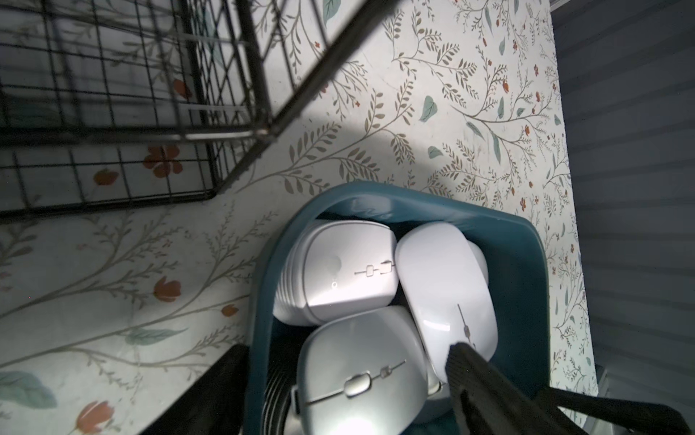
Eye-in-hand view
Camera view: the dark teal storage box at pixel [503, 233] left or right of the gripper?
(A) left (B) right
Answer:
(B)
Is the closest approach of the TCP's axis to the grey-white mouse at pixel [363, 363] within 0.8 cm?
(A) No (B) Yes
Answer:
(A)
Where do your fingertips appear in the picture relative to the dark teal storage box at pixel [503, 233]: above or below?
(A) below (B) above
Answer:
(A)
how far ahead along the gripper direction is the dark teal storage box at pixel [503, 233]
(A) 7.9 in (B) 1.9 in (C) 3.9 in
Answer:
(C)
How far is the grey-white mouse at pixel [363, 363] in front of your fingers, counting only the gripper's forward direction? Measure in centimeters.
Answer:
0.9 cm
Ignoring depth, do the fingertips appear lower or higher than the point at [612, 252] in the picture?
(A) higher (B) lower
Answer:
(B)
